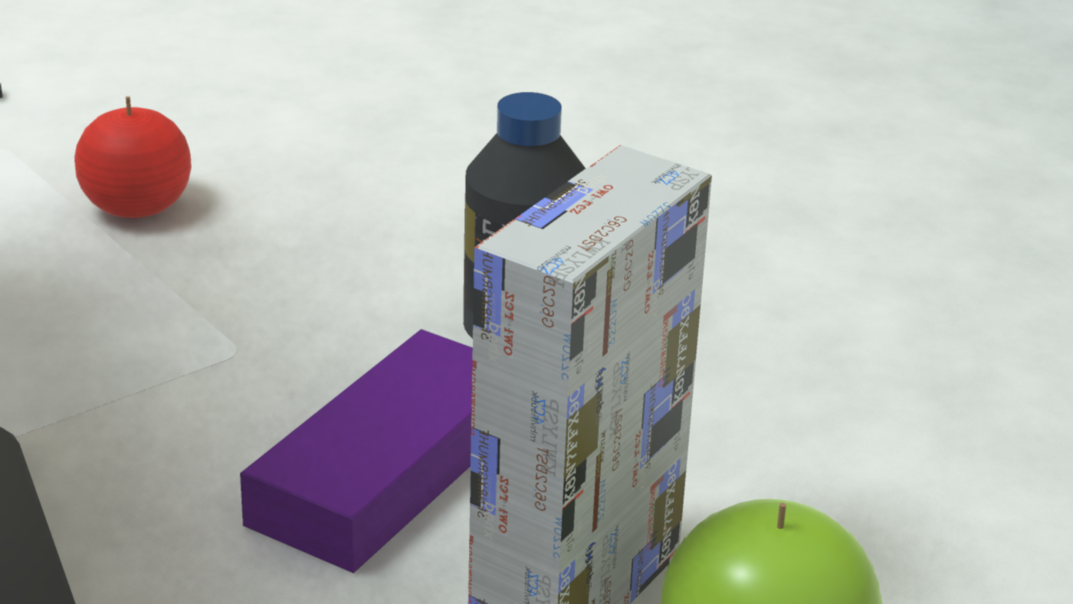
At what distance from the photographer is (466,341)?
0.988 meters

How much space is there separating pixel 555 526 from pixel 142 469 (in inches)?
9.13

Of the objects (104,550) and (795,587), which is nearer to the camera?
(795,587)

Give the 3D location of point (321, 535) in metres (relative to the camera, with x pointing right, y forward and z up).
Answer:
(-0.088, 0.834, -0.096)

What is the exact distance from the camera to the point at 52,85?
1.213 metres

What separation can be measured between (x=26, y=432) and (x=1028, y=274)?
0.511 metres

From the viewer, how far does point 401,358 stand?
920mm

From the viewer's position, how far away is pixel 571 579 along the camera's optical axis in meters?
0.765

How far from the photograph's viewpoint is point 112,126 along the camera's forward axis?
3.447 feet

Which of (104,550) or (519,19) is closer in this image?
(104,550)

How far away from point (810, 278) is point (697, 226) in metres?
0.299

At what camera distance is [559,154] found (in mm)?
944

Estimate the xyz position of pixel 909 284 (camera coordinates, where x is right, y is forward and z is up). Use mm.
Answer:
(192, 1047, 9)

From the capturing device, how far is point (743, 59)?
1.275 m

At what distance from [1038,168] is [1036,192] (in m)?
0.030

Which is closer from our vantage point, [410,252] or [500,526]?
[500,526]

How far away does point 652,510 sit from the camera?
812 millimetres
